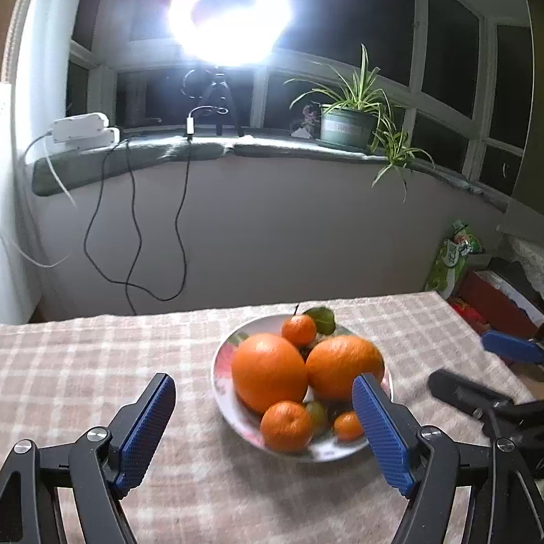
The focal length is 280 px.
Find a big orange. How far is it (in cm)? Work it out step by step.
Position in the image: (268, 368)
Endpoints: (233, 381), (303, 361)
Span in the image = sqrt((303 - 233)**2 + (381 - 361)**2) = 73 px
Real span ~ 6.2 cm
Distance from the camera = focal length * real span / span in the image = 280 * 6.2 / 73 = 23.8 cm
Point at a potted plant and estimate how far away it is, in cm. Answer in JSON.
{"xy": [355, 111], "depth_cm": 53.9}
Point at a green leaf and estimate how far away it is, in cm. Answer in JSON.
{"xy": [324, 318], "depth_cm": 30.1}
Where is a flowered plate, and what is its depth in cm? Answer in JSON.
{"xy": [324, 449], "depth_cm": 20.4}
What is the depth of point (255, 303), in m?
0.747
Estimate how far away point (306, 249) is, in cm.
69.0
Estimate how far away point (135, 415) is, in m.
0.082
